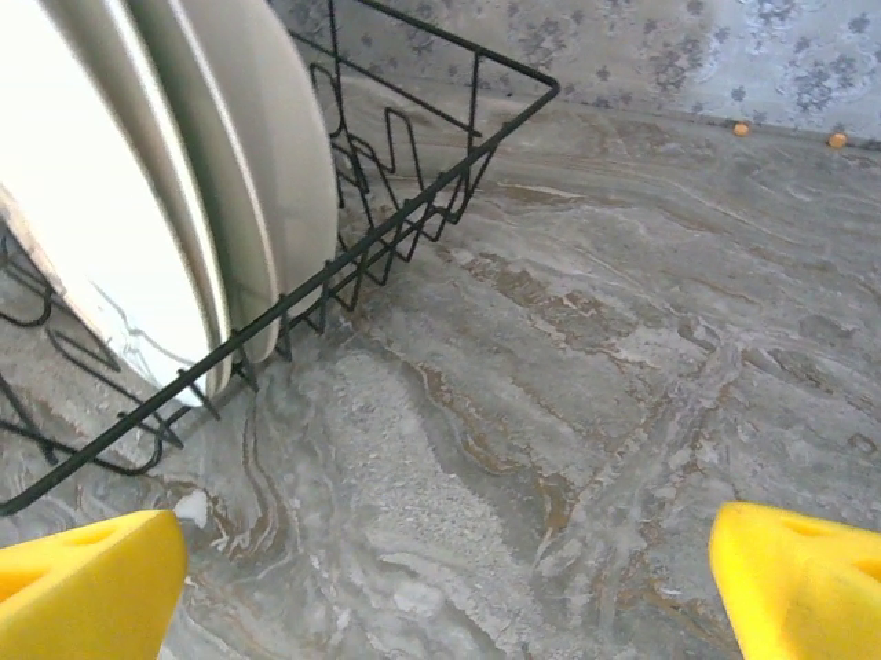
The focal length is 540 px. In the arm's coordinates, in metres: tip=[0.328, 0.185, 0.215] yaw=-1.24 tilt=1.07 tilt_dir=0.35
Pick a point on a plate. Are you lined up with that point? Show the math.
Plate: at (75, 178)
Going straight down, the gripper lands at: (467, 651)
Error right in the image ~ -0.141 m
Error up in the image ~ 0.143 m
Image right, in the arm's axes = (cos(yaw), sin(yaw)) = (cos(-1.24), sin(-1.24)) = (0.325, -0.946)
Image up, in the arm's axes = (-sin(yaw), cos(yaw)) = (0.946, 0.325)
Move = error right * image right + error up * image up = -0.141 * (0.325, -0.946) + 0.143 * (0.946, 0.325) = (0.089, 0.180) m
Target = tip + move = (0.328, 0.185) + (0.089, 0.180) = (0.417, 0.365) m
Length of the move = sqrt(0.089**2 + 0.180**2) = 0.201 m
Lined up (within 0.02 m)? 0.201 >= 0.02, so no
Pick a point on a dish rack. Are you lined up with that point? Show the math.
Dish rack: at (390, 248)
Going straight down, the gripper lands at: (467, 651)
Error right in the image ~ -0.044 m
Error up in the image ~ 0.247 m
Image right, in the arm's axes = (cos(yaw), sin(yaw)) = (cos(-1.24), sin(-1.24)) = (0.325, -0.946)
Image up, in the arm's axes = (-sin(yaw), cos(yaw)) = (0.946, 0.325)
Move = error right * image right + error up * image up = -0.044 * (0.325, -0.946) + 0.247 * (0.946, 0.325) = (0.219, 0.122) m
Target = tip + move = (0.328, 0.185) + (0.219, 0.122) = (0.547, 0.307) m
Length of the move = sqrt(0.219**2 + 0.122**2) = 0.251 m
Lined up (within 0.02 m)? 0.251 >= 0.02, so no
